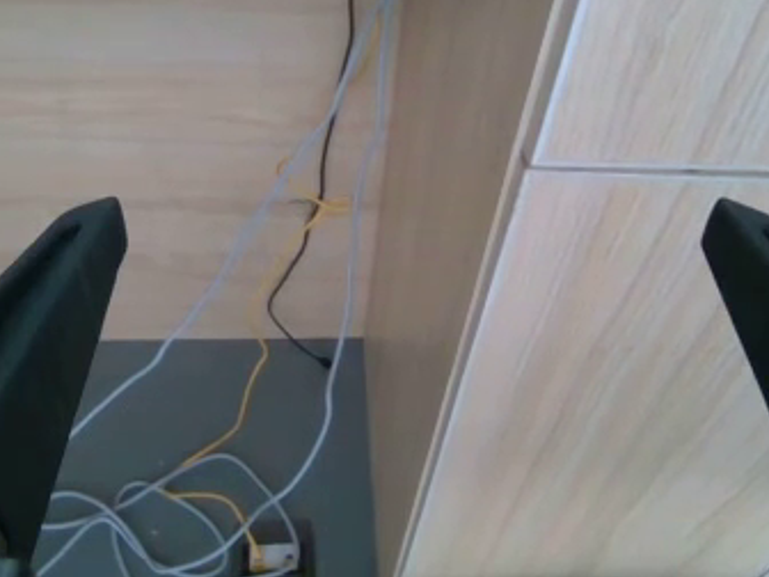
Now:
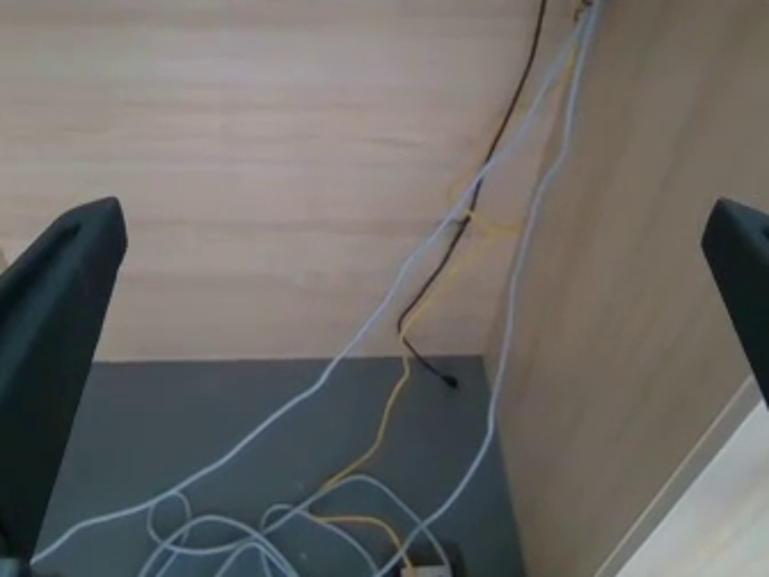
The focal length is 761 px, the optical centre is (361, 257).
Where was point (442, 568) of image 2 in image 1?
[291, 546]
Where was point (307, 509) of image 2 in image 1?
[163, 486]
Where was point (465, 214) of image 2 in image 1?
[316, 193]
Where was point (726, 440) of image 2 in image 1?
[452, 410]
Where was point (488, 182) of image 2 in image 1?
[331, 159]
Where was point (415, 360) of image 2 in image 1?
[284, 342]
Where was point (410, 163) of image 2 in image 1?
[251, 141]
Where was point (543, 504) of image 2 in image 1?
[382, 483]
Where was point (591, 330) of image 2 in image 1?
[400, 305]
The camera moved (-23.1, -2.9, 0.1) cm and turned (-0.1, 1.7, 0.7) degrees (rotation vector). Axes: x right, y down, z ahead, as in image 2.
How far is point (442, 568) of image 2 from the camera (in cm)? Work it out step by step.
Same point in image 1: (291, 546)
Lens distortion: small
With the camera's turn undone = (291, 546) rotated by (0.1, -1.7, -0.7) degrees = (272, 546)
Disparity in x = 272 − 442 = -170 px
Pixels from centre = 272 − 361 = -89 px
Depth = (focal length × move right − pixels from centre × move ahead) / disparity = (761 × (-23.1) − (-89) × 0.1) / (-170) = (-17579.1 − (-8.9)) / (-170) = -17570.2 / (-170) = 103.4 cm
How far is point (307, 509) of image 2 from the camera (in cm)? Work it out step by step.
Same point in image 1: (163, 486)
Lens distortion: small
With the camera's turn undone = (163, 486) rotated by (0.1, -1.7, -0.7) degrees = (142, 489)
Disparity in x = 142 − 307 = -165 px
Pixels from centre = 142 − 361 = -219 px
Depth = (focal length × move right − pixels from centre × move ahead) / disparity = (761 × (-23.1) − (-219) × 0.1) / (-165) = (-17579.1 − (-21.9)) / (-165) = -17557.2 / (-165) = 106.4 cm
